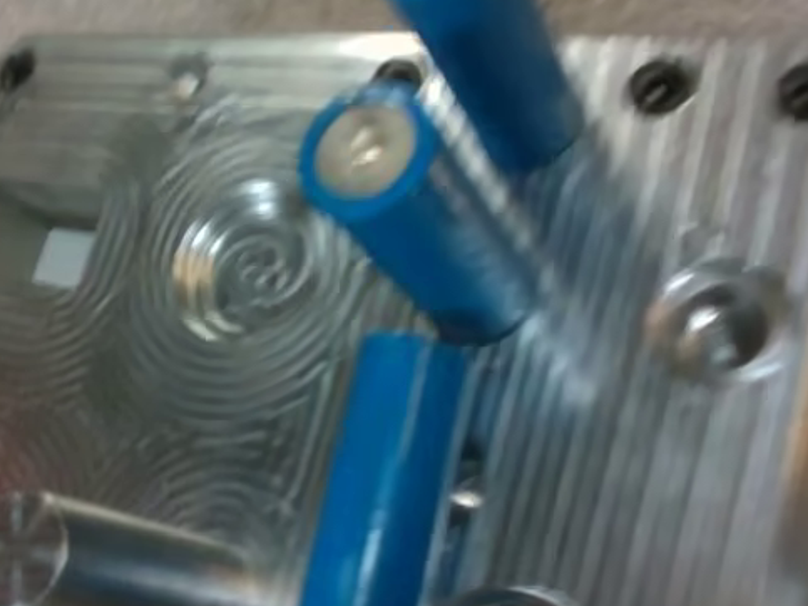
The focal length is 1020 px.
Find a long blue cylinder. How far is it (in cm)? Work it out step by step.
Pixel: (365, 553)
Edge pixels: (311, 553), (422, 580)
Apparent span = √((422 − 311)² + (580 − 553)²) = 114 px
True span ≈ 1.6 cm
Depth = focal length × true span ÷ apparent span = 1020 × 1.6 ÷ 114 = 14.3 cm
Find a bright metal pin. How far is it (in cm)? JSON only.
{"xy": [107, 559], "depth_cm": 13.6}
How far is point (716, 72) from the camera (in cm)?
15.6
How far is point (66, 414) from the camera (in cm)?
19.1
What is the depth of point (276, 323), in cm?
17.7
